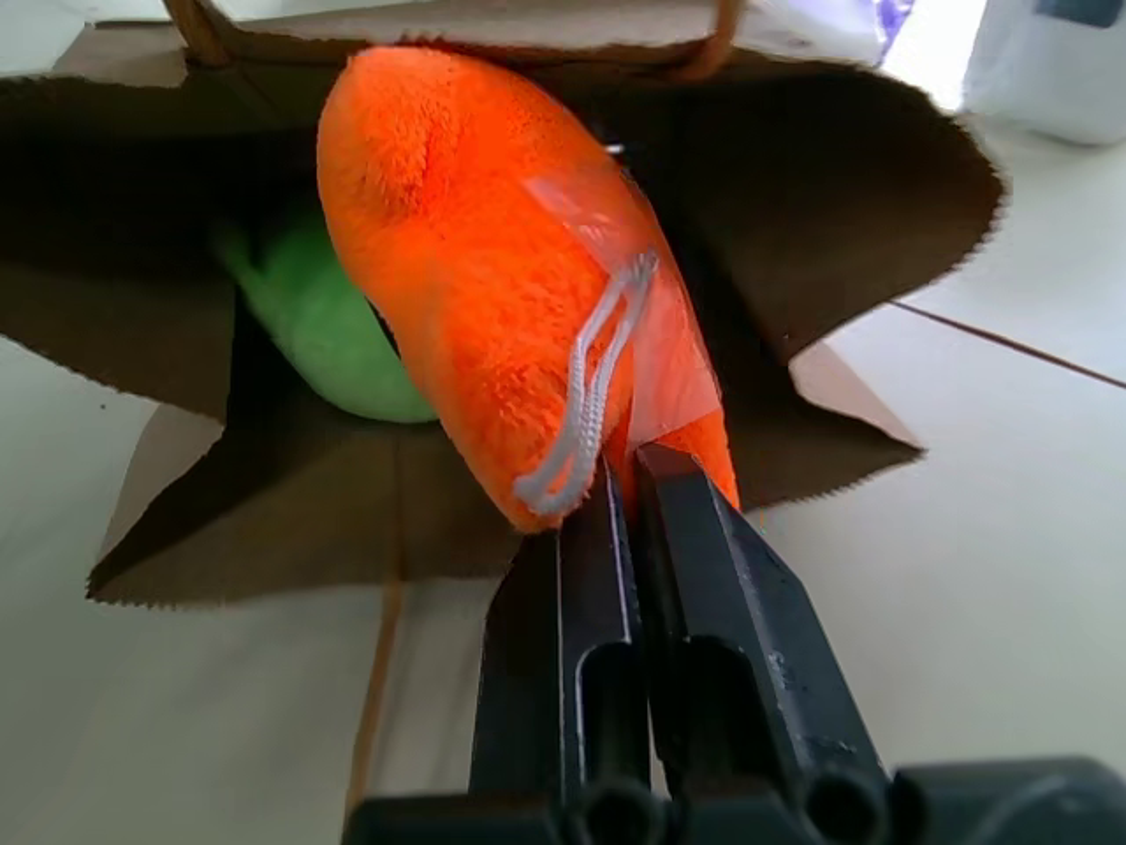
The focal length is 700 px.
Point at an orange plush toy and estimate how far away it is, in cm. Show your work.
Pixel: (489, 229)
Edges: (379, 48), (629, 452)
Apparent size = √((629 − 379)² + (452 − 48)²) = 475 px
True size ≈ 6.7 cm
Distance from the camera = focal length × true size / apparent size = 700 × 6.7 / 475 = 9.9 cm
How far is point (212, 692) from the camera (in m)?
0.161
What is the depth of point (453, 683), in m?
0.163
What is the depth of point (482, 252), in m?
0.091
